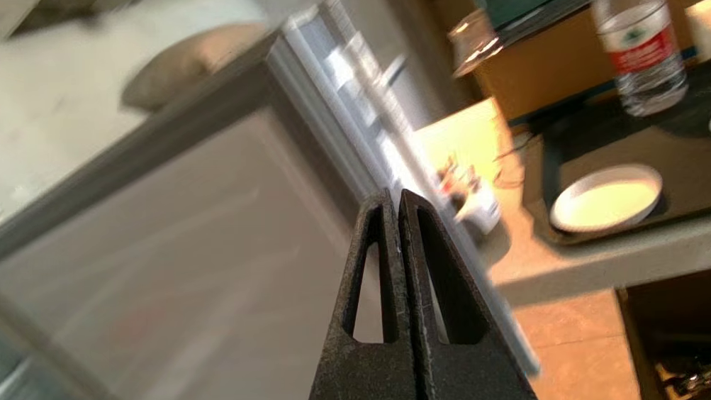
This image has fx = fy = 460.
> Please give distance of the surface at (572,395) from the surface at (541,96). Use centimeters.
98.7 centimeters
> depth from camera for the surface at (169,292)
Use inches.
18.1 inches
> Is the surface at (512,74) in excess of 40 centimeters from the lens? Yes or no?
Yes
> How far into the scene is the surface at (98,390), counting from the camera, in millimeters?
688 millimeters
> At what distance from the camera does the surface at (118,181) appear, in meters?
0.390 meters
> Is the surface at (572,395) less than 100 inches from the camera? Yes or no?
Yes
